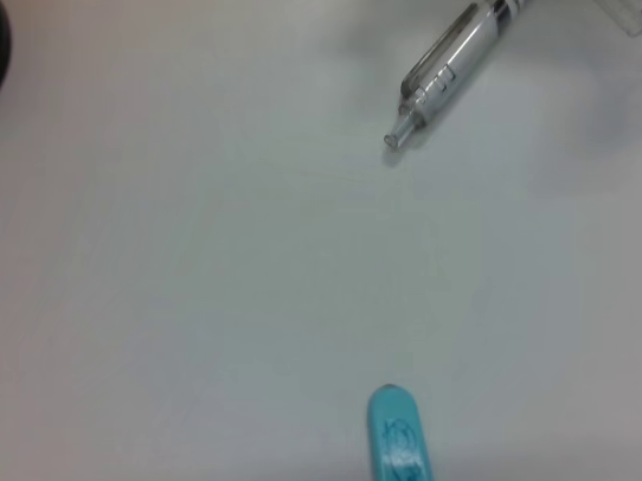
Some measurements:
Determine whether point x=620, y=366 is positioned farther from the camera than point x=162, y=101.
No.
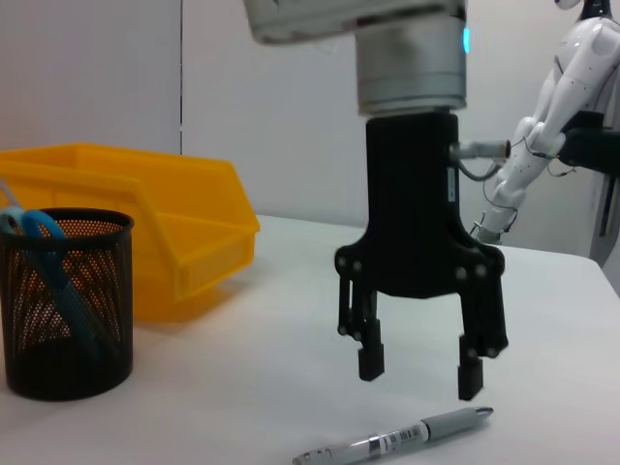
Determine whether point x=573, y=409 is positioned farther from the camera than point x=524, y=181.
No.
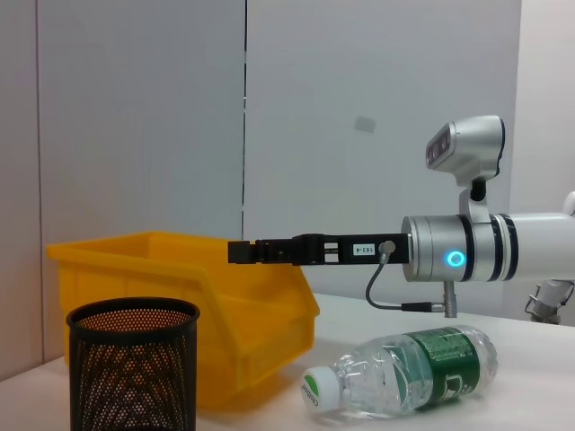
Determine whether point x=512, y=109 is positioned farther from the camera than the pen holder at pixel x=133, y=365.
Yes.
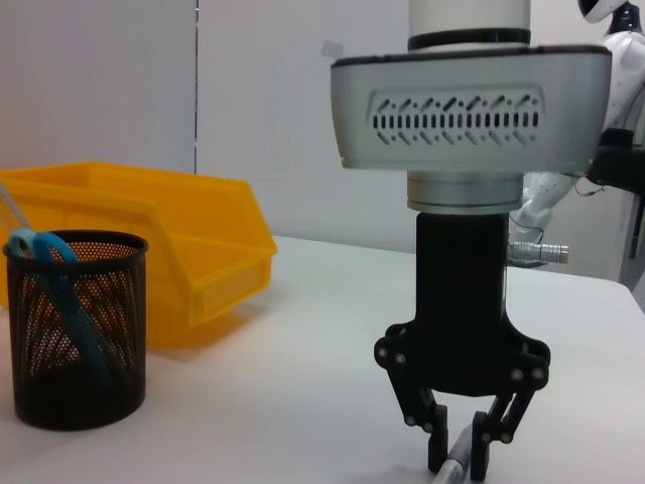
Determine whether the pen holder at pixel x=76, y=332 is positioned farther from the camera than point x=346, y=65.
Yes.
